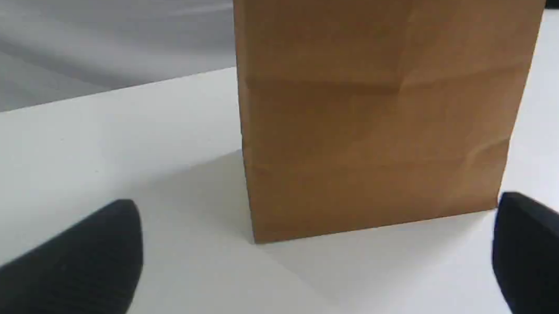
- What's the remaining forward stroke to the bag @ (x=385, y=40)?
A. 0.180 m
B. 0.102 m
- A
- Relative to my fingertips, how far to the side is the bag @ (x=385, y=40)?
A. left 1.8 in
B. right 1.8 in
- B
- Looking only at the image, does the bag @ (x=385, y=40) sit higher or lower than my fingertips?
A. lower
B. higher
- B
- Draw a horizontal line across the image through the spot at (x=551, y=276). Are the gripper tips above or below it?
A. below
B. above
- B
